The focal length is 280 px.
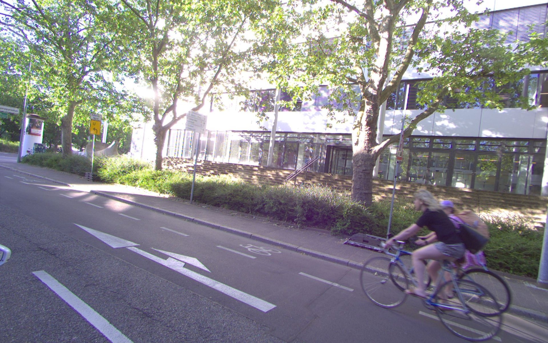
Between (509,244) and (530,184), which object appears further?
(530,184)

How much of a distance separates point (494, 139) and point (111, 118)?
2631 centimetres

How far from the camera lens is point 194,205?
1116 cm

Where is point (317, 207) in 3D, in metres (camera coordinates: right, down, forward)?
(1.31, 0.84, 8.78)

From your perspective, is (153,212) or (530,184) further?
(530,184)

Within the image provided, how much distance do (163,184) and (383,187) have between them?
36.4 feet

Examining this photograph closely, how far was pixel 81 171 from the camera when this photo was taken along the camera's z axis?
54.2ft

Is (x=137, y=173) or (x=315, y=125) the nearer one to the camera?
(x=137, y=173)

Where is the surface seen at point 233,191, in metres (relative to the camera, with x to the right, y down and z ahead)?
(-1.63, 0.48, 11.10)

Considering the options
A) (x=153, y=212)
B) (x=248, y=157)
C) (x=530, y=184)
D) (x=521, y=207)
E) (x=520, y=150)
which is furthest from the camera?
(x=248, y=157)

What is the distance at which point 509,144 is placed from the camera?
2024 centimetres

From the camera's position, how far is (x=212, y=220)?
8806 mm

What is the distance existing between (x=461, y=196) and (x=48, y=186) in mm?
18701

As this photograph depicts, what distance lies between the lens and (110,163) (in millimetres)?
15263

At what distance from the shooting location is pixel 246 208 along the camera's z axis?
10.2 m

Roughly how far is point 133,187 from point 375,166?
36.8 feet

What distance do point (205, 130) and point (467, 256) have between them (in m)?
10.0

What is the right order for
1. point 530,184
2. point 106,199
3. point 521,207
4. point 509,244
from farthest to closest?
point 530,184
point 521,207
point 106,199
point 509,244

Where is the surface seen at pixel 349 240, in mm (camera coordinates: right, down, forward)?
(2078, 1640, 7889)

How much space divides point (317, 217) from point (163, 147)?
9201 millimetres

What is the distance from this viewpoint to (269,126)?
25.3m

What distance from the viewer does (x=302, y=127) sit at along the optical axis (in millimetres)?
23500

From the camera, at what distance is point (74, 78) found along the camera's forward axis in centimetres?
1627
